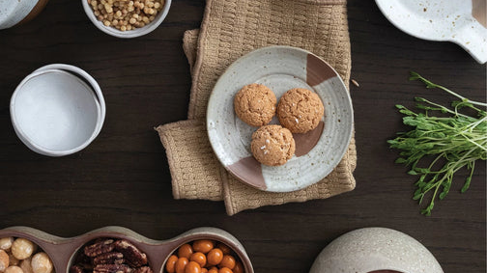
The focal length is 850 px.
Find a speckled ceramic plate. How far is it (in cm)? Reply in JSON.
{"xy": [280, 81], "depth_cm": 87.5}
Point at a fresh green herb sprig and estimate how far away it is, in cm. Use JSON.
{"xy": [441, 143], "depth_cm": 87.2}
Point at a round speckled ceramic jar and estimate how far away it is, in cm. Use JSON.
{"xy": [360, 268], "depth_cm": 82.6}
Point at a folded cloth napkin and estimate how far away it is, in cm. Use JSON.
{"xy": [224, 46], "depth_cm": 87.8}
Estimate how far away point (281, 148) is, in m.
0.849
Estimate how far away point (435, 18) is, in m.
0.880
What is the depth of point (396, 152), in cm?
89.8
